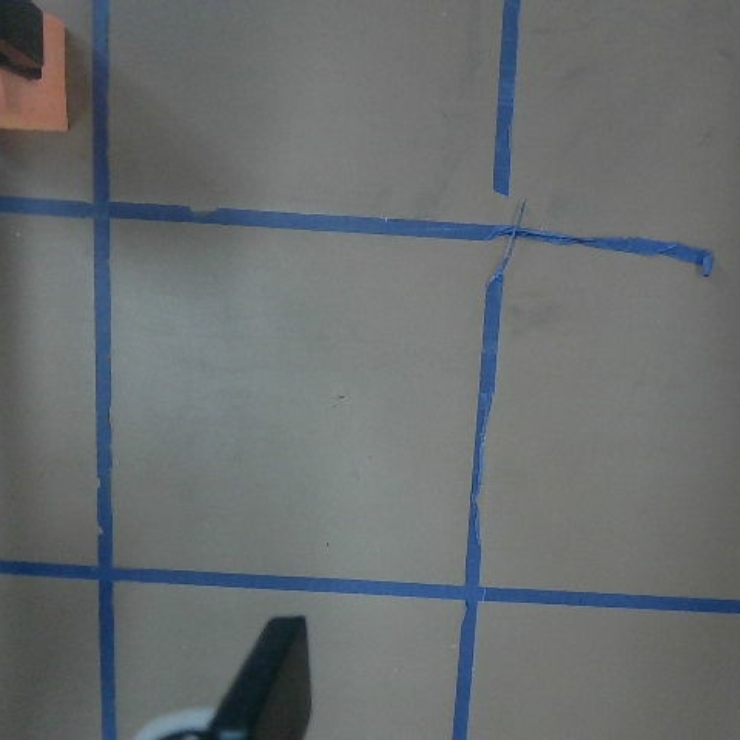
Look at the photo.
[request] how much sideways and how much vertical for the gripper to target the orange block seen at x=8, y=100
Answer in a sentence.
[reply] You'd go 25.8 cm left and 17.8 cm up.
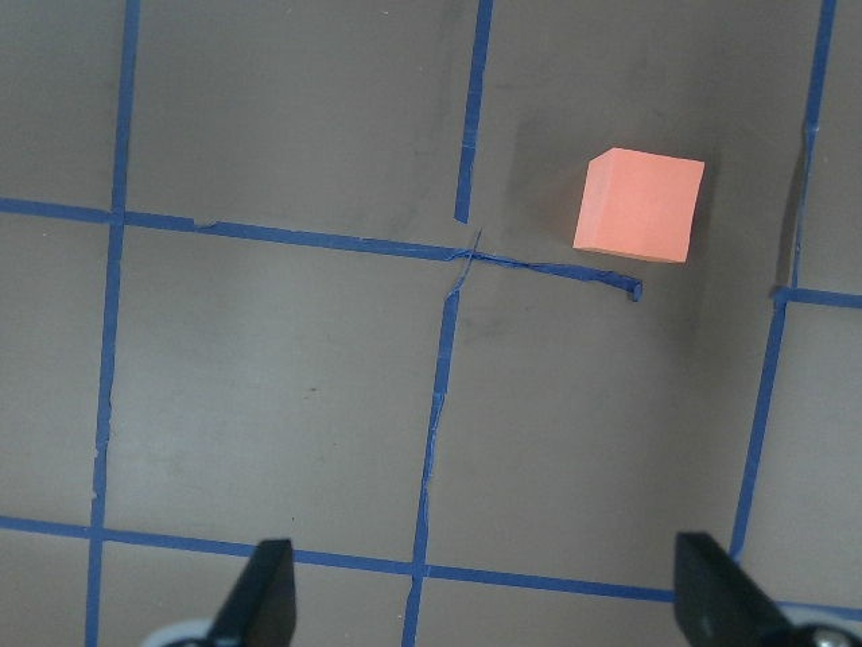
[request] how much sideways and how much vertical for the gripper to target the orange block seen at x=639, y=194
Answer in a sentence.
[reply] You'd go 11.3 cm right and 11.5 cm up.
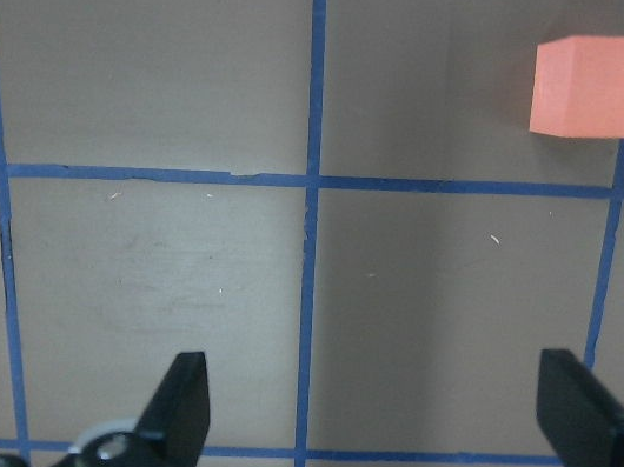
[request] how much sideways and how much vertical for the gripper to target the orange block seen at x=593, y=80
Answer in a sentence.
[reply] You'd go 15.2 cm right and 9.1 cm up.
